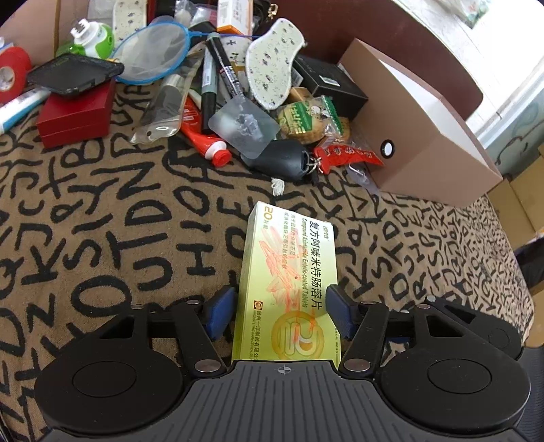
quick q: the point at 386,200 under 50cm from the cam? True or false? True
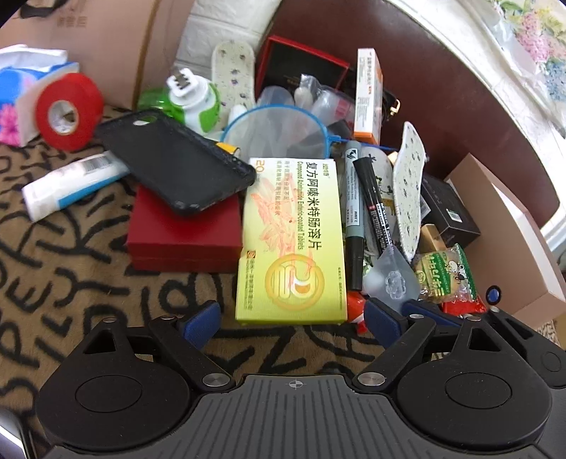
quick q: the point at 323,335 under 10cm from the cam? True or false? False
